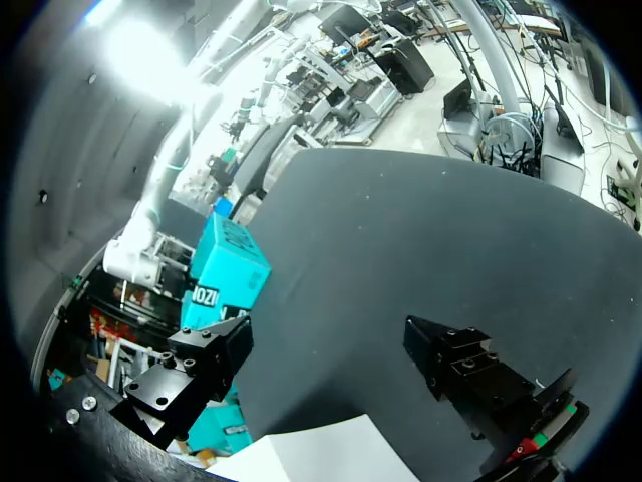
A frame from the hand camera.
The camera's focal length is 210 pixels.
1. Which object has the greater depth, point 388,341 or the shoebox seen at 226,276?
shoebox seen at 226,276
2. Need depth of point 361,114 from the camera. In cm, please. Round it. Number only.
185
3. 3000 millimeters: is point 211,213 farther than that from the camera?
Nope
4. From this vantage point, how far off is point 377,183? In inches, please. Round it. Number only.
15
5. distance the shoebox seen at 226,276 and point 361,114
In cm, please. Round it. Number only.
208
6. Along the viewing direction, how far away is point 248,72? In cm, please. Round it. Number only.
370
